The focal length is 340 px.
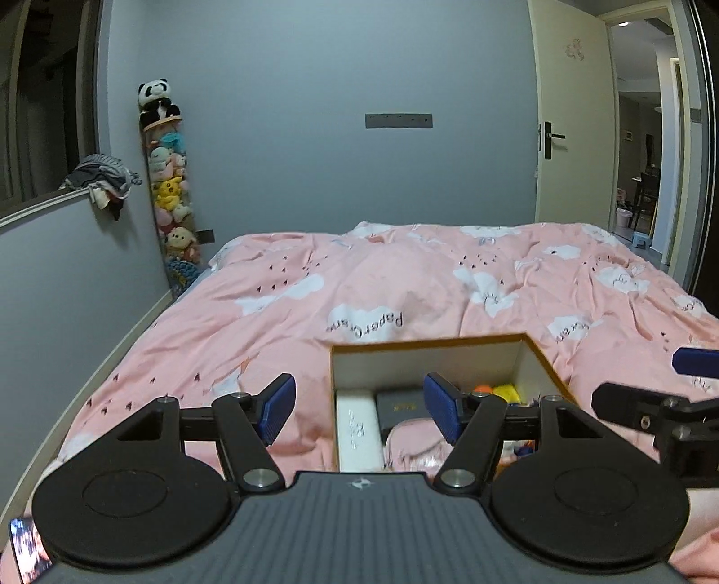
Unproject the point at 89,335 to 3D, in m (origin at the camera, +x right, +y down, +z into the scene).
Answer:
(-1.328, 0.172, 1.239)

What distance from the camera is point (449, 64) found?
1686 mm

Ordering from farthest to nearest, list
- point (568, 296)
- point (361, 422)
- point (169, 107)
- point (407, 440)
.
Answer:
point (169, 107)
point (568, 296)
point (361, 422)
point (407, 440)

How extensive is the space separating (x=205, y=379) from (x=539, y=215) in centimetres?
224.2

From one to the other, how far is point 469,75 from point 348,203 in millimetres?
1191

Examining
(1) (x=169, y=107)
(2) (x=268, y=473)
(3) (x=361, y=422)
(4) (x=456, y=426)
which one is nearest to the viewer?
(2) (x=268, y=473)

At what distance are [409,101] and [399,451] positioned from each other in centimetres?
203.8

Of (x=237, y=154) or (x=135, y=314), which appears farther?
(x=237, y=154)

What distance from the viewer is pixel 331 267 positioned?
0.81m

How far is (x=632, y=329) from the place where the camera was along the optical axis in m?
0.55

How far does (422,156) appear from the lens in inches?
76.96

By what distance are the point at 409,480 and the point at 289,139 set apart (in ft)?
6.99

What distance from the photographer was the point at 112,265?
144.0cm

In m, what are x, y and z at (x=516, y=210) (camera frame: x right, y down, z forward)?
(1.082, -0.625, 2.101)

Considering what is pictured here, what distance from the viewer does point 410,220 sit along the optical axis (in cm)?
212.8

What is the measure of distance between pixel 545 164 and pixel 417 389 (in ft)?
6.80

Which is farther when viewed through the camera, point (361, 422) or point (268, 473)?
point (361, 422)

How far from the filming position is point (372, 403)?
0.47 m

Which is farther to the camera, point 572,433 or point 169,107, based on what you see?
point 169,107

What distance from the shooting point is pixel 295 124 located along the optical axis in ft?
6.02

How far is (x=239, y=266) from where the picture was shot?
33.86 inches

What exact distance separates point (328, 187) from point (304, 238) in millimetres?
1013

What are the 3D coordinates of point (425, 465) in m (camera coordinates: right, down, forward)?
(0.073, 0.184, 0.339)
